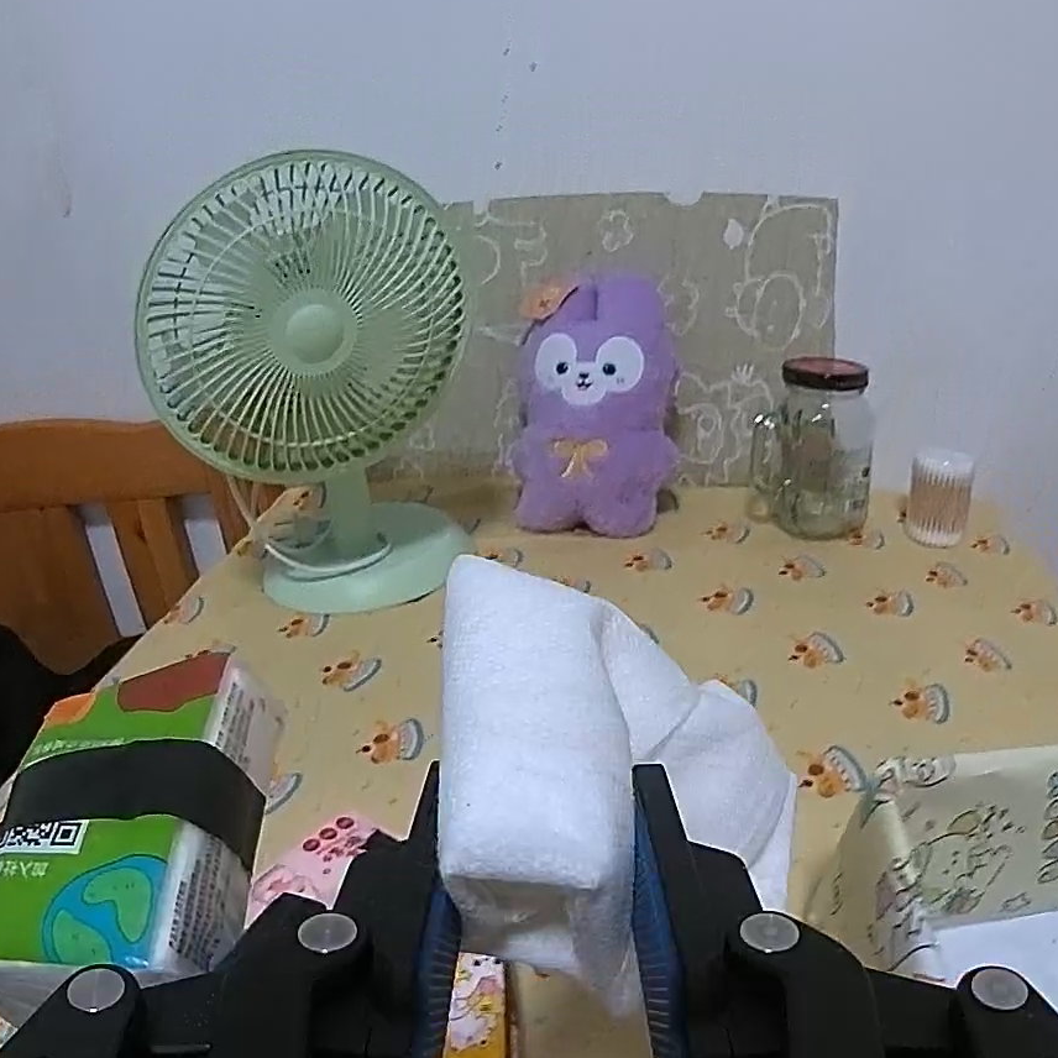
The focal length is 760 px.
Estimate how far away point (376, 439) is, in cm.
49.8
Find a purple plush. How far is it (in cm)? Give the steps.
Position in the image: (593, 425)
Edges: (522, 399), (670, 408)
Apparent span = sqrt((670 - 522)**2 + (408 - 399)**2) = 148 px
Real span ~ 12.4 cm
Distance = focal length * real span / apparent span = 760 * 12.4 / 148 = 63.7 cm
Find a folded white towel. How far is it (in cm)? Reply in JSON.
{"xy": [550, 734], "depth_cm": 10.2}
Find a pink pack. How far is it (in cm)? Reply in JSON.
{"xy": [315, 852], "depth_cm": 33.1}
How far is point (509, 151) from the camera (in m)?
0.598
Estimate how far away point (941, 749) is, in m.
0.369
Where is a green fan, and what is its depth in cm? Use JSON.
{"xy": [315, 376], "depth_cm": 43.1}
